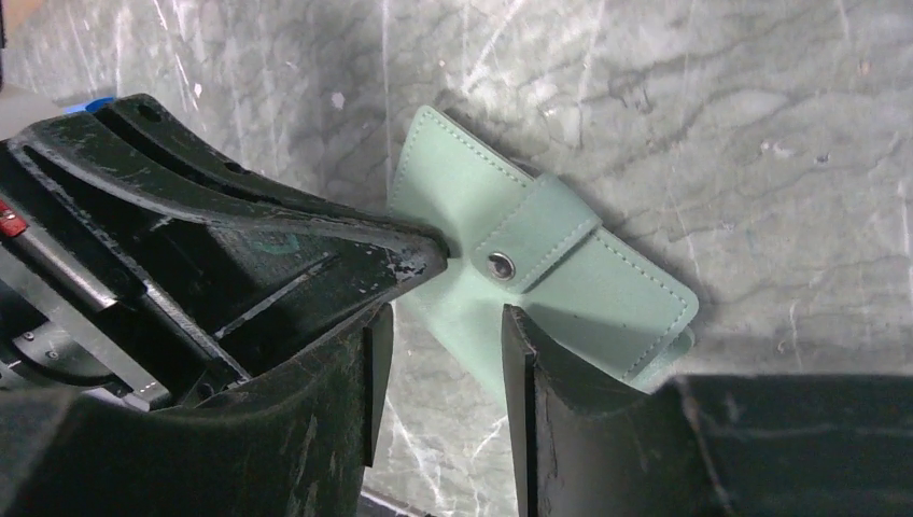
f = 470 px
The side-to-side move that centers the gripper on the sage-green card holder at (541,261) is one inch to the right.
